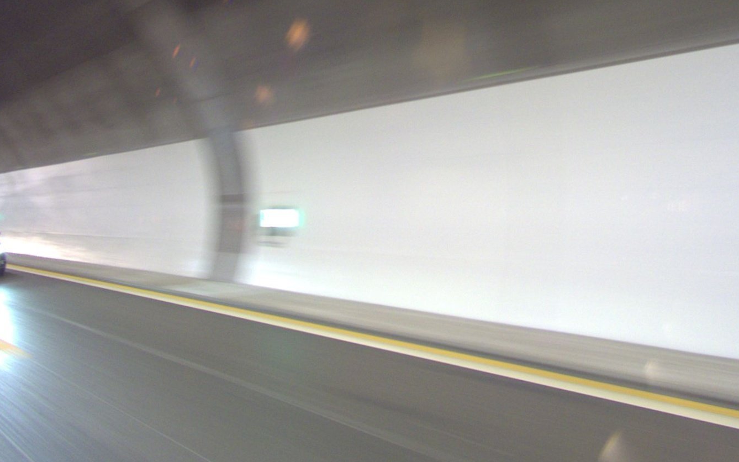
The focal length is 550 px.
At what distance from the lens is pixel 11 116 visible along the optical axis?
60.7 feet

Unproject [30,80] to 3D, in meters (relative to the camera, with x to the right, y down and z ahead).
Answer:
(-9.36, -4.06, 15.64)

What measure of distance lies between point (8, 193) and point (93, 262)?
9.31 m

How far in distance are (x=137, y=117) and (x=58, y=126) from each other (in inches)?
192

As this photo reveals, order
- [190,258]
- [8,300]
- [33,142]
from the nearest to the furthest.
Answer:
[8,300] < [190,258] < [33,142]

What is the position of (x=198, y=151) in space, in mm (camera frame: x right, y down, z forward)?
(-3760, -1719, 12337)

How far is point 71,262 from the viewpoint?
17.2 metres

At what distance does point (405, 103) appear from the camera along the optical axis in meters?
8.01

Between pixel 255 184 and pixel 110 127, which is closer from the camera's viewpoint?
pixel 255 184

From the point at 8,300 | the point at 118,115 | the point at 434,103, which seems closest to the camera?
the point at 434,103

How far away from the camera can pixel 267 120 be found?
10320 mm

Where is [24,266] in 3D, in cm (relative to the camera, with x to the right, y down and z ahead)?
(-963, 94, 1606)

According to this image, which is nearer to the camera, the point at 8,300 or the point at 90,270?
the point at 8,300

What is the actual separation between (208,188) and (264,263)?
2.71 metres

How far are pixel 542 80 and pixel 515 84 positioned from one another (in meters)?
0.38

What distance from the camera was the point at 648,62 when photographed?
5.62 meters

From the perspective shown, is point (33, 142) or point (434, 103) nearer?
point (434, 103)

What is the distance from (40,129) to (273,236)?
11.4m

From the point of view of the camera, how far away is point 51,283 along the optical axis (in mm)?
12434

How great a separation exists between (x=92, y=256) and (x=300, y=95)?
10338mm

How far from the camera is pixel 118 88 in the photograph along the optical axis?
43.3ft

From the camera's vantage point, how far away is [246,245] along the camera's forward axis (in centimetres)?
1139

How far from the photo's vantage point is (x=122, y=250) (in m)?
15.3
